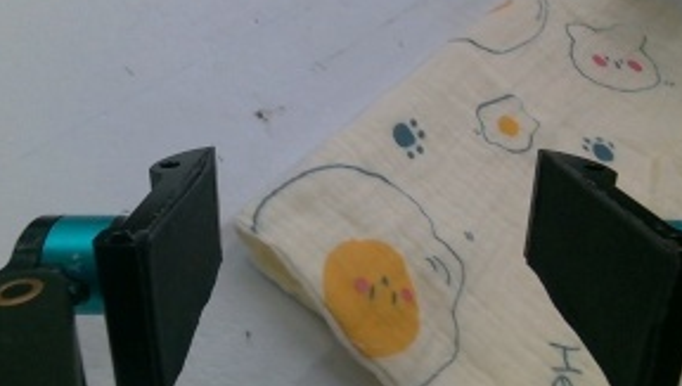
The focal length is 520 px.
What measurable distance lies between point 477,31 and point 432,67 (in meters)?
0.04

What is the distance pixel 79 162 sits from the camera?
17.9 centimetres

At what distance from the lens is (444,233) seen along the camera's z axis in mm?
196

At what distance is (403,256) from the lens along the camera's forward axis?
179mm

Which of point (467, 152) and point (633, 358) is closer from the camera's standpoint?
point (633, 358)

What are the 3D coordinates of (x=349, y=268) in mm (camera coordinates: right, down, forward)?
(2, 24, 166)

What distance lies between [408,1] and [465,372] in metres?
0.19

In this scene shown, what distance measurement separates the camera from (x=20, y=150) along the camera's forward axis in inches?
6.93

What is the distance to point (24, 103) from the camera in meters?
0.19

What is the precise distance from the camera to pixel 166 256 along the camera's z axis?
0.08 m

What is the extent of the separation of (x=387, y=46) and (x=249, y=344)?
15.6 centimetres

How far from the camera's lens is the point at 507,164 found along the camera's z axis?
0.22 m

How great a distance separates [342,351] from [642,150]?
0.18 meters

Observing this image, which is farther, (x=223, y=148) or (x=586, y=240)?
(x=223, y=148)

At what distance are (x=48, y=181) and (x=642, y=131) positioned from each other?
26.0 cm

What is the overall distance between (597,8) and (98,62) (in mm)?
271

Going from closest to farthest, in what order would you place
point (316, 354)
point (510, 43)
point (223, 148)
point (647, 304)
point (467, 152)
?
point (647, 304)
point (316, 354)
point (223, 148)
point (467, 152)
point (510, 43)

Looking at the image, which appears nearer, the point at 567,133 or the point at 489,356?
the point at 489,356

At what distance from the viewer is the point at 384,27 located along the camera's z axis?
0.26 metres

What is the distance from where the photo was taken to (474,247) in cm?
19.7

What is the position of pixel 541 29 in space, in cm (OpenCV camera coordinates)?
(10.5, -8.6, 26.8)

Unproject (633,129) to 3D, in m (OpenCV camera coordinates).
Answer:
(0.141, -0.031, 0.251)

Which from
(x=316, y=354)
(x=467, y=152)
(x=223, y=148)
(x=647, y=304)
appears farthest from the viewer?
(x=467, y=152)
